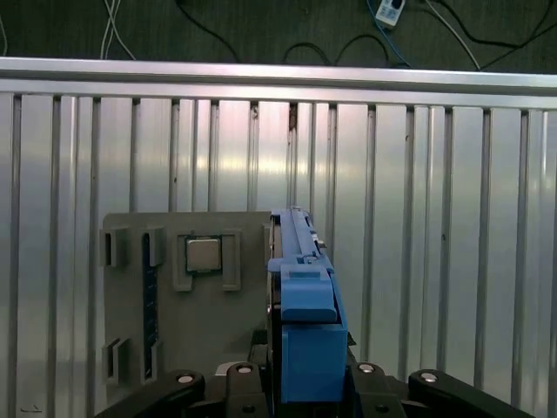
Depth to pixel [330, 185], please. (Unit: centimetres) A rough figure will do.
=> 36 centimetres
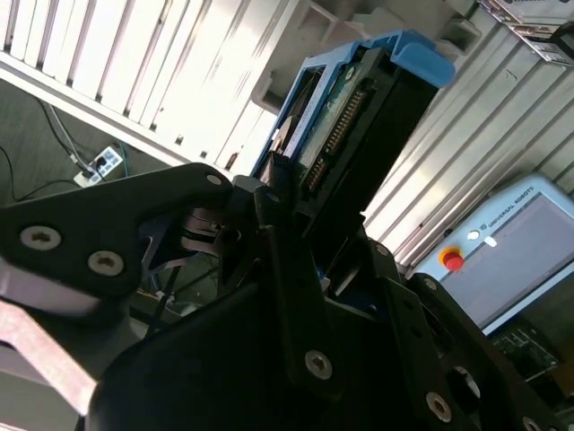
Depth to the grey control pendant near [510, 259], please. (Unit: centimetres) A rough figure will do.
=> 58 centimetres
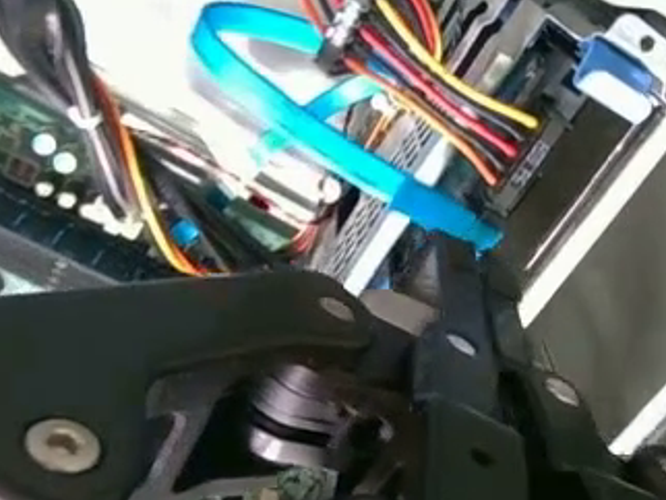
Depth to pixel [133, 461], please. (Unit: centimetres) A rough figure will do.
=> 7 centimetres
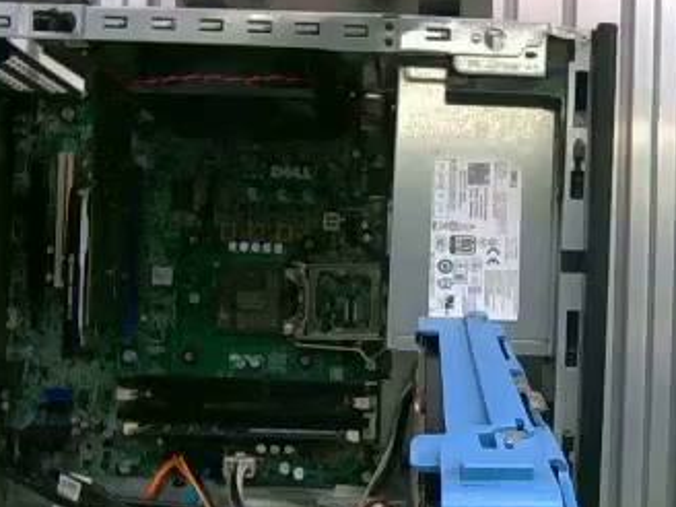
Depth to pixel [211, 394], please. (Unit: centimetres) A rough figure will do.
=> 53 centimetres
